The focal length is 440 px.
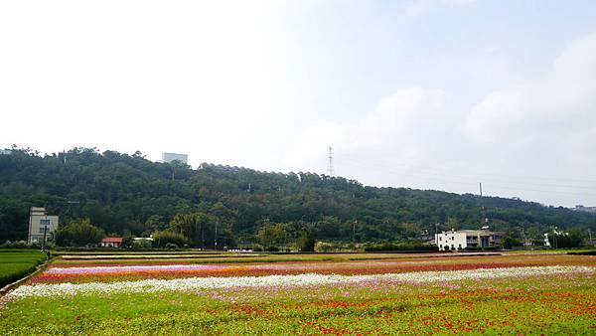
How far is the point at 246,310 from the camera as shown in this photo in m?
14.5

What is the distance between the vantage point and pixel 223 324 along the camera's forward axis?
41.4ft

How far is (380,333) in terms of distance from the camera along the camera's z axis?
37.0ft

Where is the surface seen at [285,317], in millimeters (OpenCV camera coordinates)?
(-378, 4545, 13477)

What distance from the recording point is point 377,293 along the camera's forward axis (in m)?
18.2

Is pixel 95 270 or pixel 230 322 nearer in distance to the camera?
pixel 230 322

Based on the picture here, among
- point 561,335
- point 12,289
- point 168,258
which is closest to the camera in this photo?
point 561,335

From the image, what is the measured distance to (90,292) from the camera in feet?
62.7

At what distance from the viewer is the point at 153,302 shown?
53.2 feet

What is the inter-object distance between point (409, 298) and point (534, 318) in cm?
473

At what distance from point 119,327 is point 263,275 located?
1495cm

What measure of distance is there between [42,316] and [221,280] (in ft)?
35.7

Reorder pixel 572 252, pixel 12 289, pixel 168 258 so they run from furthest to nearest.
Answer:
1. pixel 572 252
2. pixel 168 258
3. pixel 12 289

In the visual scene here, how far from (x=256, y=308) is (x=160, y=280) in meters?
11.0

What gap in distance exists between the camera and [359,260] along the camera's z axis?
43.6m

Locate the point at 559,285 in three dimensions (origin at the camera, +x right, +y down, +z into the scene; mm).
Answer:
(12234, 5502, 20719)

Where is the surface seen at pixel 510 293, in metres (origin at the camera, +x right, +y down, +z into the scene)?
(8.62, 5.11, 18.02)

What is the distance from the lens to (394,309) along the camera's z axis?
14.7 m

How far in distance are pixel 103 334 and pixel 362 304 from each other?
8.31 meters

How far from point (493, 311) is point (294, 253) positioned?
47935 millimetres

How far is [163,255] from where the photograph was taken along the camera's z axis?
177 feet

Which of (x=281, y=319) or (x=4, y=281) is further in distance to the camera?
(x=4, y=281)

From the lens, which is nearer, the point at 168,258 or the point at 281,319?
the point at 281,319
